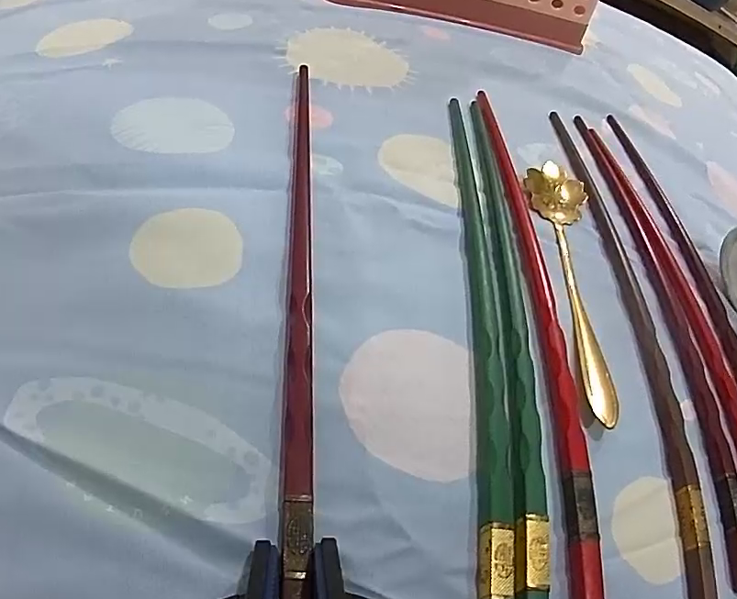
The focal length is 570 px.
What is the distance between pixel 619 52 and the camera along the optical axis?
40.1 centimetres

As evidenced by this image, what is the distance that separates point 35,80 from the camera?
0.22 metres

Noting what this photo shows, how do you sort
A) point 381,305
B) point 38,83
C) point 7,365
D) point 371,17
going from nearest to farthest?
point 7,365 → point 381,305 → point 38,83 → point 371,17

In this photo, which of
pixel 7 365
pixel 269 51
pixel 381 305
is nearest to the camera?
pixel 7 365

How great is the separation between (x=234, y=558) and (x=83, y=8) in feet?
1.07

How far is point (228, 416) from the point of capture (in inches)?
5.35

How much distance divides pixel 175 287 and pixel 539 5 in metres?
0.32

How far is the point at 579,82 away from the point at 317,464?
303 mm

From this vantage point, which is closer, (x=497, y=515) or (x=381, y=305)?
(x=497, y=515)

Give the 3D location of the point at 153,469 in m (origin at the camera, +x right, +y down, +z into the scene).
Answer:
(-0.051, 0.039, 0.123)

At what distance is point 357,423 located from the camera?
14.3 centimetres

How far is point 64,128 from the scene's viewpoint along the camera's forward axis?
200 mm

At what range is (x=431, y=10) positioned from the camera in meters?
0.34

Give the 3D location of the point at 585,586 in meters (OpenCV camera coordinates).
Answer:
(0.058, 0.069, 0.123)

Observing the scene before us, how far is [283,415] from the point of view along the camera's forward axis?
13.9 centimetres

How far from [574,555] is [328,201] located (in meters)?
0.14

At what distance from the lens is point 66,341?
0.457 ft

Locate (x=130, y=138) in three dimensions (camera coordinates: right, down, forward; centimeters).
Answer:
(-8.9, -6.6, 20.0)

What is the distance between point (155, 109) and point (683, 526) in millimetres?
246

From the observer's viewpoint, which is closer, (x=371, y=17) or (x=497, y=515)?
(x=497, y=515)

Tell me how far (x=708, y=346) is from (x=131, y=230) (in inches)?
8.44

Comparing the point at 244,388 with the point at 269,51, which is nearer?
the point at 244,388

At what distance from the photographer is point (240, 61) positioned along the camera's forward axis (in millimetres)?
253
